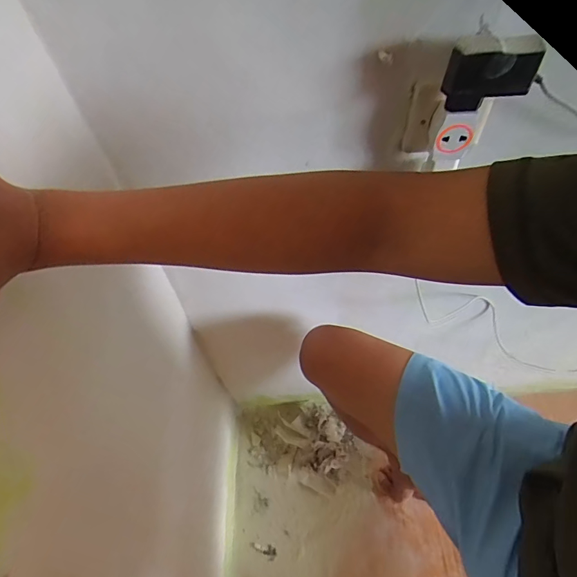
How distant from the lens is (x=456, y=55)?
1.118ft

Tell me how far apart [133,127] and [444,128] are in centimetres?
32.0

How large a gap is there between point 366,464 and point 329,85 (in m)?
0.937

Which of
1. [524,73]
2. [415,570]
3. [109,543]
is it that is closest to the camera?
[524,73]

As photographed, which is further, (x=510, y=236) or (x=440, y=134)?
(x=440, y=134)

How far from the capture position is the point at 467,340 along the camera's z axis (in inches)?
34.11

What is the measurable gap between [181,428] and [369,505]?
0.570 metres

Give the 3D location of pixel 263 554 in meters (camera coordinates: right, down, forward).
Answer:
(-0.057, 0.606, 0.959)

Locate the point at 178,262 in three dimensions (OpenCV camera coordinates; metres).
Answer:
(-0.079, -0.019, 0.304)

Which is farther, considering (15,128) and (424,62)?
(15,128)

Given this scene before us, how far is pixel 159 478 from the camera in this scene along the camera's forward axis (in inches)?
22.75

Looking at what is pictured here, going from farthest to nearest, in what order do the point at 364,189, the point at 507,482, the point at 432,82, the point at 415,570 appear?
the point at 415,570
the point at 507,482
the point at 432,82
the point at 364,189

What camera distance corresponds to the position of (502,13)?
35.9 centimetres

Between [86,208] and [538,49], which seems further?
[538,49]

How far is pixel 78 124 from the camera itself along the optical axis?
0.422 m

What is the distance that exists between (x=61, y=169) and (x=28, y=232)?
0.247 metres

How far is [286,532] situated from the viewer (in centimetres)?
98.0

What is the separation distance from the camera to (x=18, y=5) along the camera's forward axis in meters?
0.335

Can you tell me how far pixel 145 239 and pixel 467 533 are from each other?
53.5 cm

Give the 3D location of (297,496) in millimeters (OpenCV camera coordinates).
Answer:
(21, 504, 1020)

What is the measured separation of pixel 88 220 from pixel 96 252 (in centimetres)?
2.1

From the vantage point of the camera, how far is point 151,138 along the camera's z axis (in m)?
0.460

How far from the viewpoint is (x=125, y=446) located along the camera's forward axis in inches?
19.51
